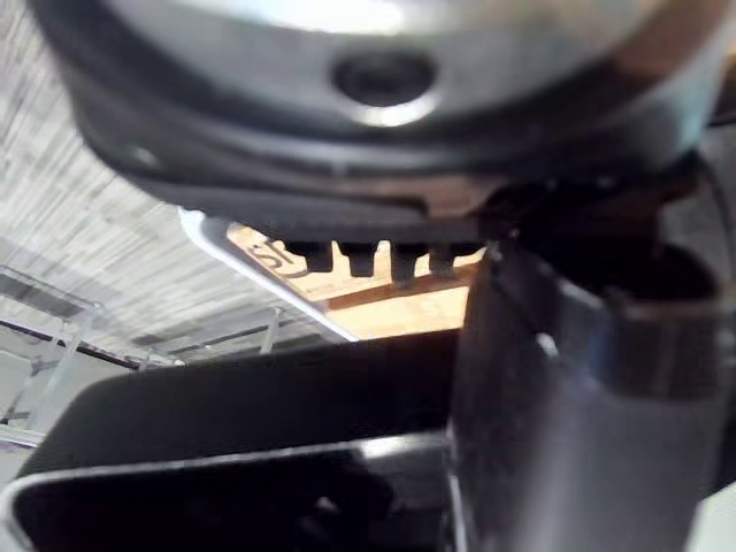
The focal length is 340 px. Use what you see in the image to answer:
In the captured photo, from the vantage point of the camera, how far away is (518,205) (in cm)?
5.5

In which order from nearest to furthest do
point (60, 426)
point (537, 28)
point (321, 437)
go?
point (537, 28), point (321, 437), point (60, 426)

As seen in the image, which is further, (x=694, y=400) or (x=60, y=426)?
(x=60, y=426)

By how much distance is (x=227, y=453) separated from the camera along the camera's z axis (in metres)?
0.065

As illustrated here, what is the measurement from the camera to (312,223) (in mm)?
68

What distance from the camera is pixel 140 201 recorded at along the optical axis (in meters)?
1.289

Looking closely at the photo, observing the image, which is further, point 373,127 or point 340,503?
point 340,503

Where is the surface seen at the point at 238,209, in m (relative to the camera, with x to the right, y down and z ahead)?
(-0.025, -0.015, 0.060)

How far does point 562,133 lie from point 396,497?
70 millimetres

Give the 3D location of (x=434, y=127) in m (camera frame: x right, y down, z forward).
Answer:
(0.007, -0.022, 0.046)

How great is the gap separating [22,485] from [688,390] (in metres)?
0.177

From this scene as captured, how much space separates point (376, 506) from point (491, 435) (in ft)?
0.105

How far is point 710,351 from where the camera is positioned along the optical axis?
0.040 metres

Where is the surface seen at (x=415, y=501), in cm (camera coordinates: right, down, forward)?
(0.7, 4.2, 7.0)

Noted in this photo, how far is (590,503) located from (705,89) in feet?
0.200

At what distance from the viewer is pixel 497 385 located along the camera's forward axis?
56 millimetres

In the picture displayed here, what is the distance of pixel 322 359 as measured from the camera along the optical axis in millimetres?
76

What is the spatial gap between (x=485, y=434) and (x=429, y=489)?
0.65 inches

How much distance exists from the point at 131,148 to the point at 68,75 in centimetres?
1.0

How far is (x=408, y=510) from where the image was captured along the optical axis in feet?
0.242

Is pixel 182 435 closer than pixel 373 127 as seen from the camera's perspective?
No

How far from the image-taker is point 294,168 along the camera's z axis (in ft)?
0.165

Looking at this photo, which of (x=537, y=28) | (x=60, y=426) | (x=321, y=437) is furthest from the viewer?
(x=60, y=426)
